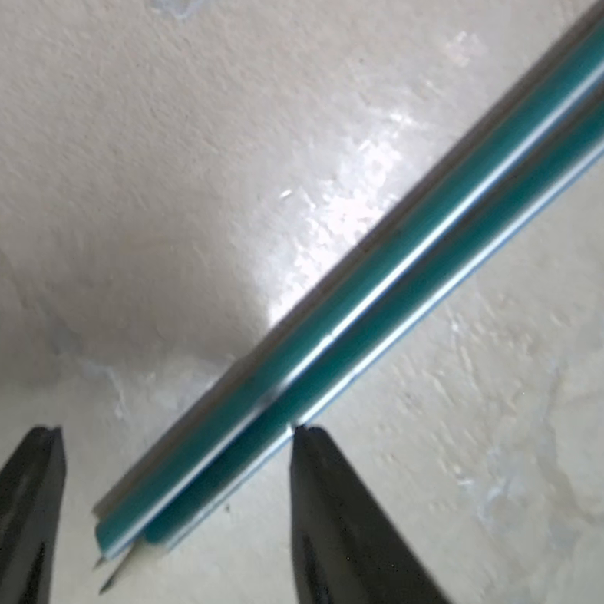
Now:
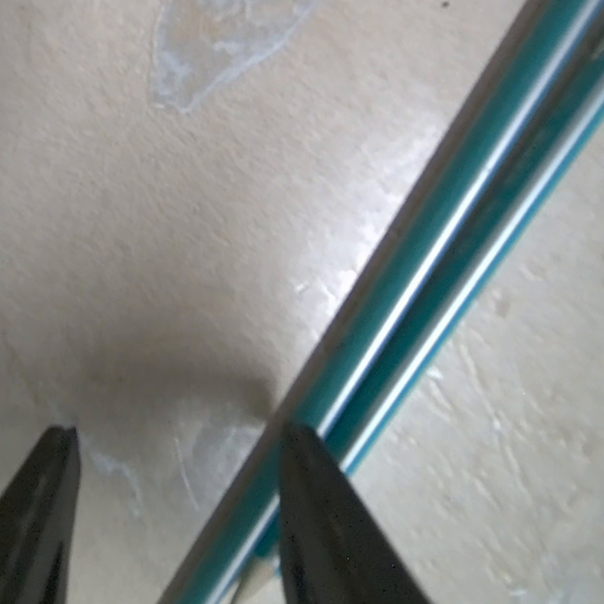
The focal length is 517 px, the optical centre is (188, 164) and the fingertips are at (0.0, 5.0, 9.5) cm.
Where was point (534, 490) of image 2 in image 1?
[484, 388]
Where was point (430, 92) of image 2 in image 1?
[410, 10]
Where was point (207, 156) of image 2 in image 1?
[201, 63]
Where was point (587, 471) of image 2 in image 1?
[530, 369]
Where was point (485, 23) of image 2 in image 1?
out of view
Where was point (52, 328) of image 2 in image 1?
[43, 231]
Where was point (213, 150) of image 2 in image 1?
[207, 57]
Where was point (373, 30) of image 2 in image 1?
out of view
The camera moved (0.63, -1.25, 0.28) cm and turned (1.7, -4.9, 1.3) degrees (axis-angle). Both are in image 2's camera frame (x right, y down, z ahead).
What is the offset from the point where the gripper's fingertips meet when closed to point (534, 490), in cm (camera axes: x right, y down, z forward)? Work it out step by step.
Match in image 1: (484, 388)
Lens distortion: small
Without the rotation = (484, 388) rotated by (-1.7, 4.9, -1.3) degrees = (556, 412)
Disparity in y = 412 - 490 = -78 px
Pixels from centre = 412 - 164 = 248 px
Depth = (focal length × move down - pixels from centre × move ahead) / disparity = (517 × (-1.25) - 248 × 0.28) / (-78) = (-646.25 - 69.44) / (-78) = -715.69 / (-78) = 9.2 cm
Right of the camera ≈ 6.2 cm
Down from the camera ≈ 5.4 cm
From the fingertips = (right, down, depth) - fingertips = (6.2, 5.4, 9.2) - (0.0, 5.0, 9.5) = (6.2, 0.4, -0.3) cm
Between the fingers? no
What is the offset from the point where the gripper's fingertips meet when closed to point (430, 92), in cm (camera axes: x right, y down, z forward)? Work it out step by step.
Match in image 1: (410, 10)
Lens distortion: small, but non-square pixels can throw off triangulation
Depth by eye ≈ 8.5 cm
Right of the camera = (x - centre x) × depth / focal length = (430 - 188) × 8.5 / 517 = 4.0 cm
Down from the camera = (y - centre y) × depth / focal length = (92 - 164) × 8.5 / 517 = -1.2 cm
From the fingertips = (right, down, depth) - fingertips = (4.0, -1.2, 8.5) - (0.0, 5.0, 9.5) = (4.0, -6.2, -1.0) cm
Between the fingers? no
